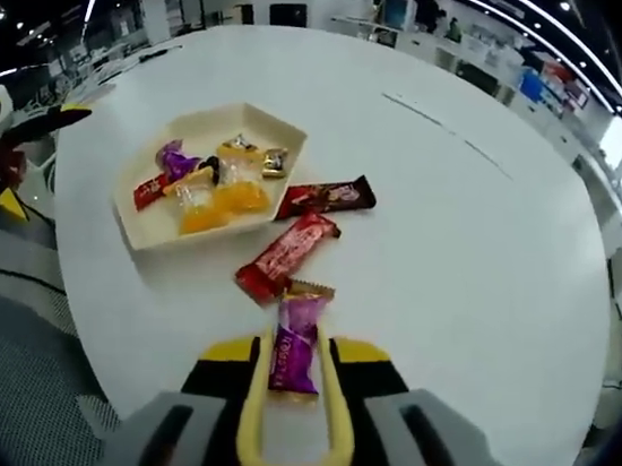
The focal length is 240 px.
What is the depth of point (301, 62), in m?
0.48
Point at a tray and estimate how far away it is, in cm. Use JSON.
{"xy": [150, 227], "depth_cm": 19.9}
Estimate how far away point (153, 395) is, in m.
0.12
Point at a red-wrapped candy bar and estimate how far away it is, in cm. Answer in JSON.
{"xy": [261, 278], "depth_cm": 17.1}
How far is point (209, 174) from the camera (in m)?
0.21
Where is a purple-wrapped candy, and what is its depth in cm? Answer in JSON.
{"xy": [171, 160], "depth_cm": 22.0}
